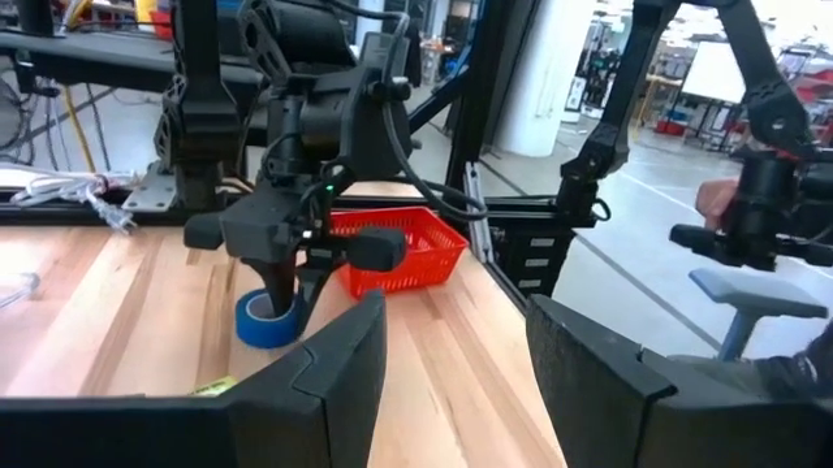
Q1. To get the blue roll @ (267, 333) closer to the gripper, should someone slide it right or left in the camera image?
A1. Right

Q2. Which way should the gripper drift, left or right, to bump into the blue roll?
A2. Left

